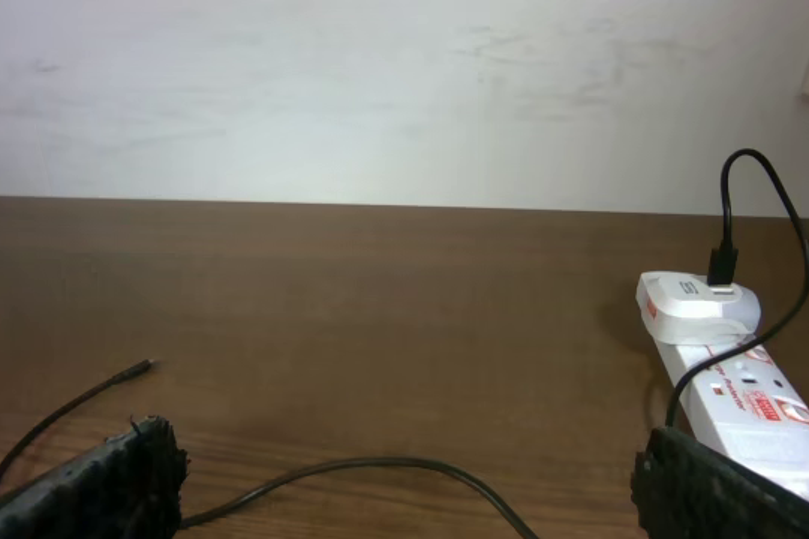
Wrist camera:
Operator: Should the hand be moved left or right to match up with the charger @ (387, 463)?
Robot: left
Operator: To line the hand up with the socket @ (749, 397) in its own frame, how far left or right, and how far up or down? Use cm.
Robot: right: 20.4 centimetres, down: 12.3 centimetres
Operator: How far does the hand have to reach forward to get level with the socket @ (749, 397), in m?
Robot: 0.164 metres
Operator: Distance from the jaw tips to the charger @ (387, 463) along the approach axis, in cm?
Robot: 14.5 centimetres
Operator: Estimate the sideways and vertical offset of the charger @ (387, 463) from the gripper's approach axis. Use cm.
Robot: left: 1.7 centimetres, down: 15.7 centimetres
